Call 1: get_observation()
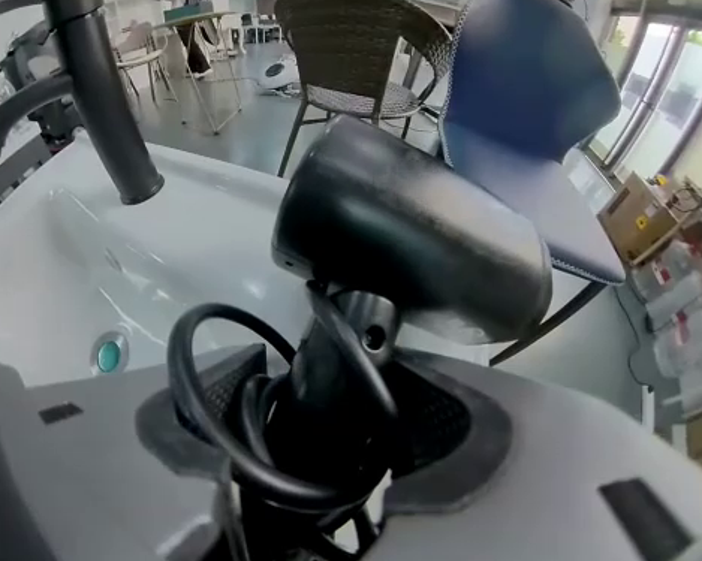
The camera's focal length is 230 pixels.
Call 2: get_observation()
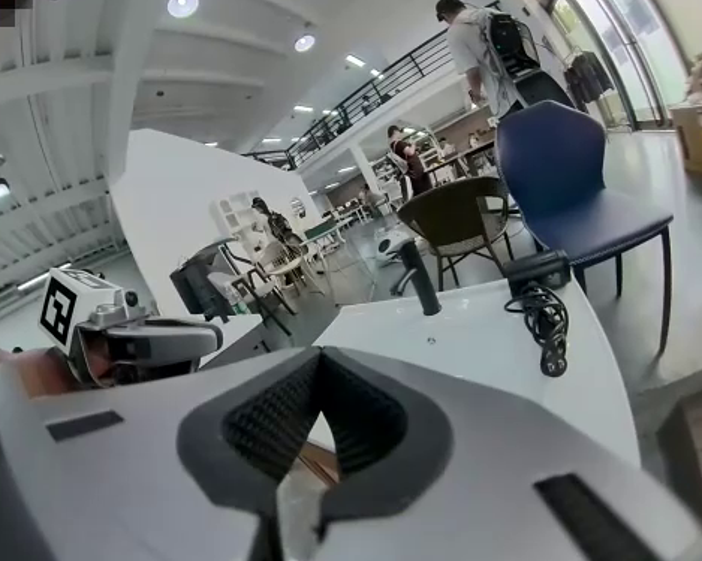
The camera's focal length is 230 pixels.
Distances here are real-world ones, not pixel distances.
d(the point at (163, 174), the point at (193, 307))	80.6 in
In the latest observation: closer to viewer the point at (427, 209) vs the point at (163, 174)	the point at (427, 209)
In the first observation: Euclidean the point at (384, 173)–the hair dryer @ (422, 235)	1.0 in
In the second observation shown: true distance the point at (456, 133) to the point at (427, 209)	296.5 in
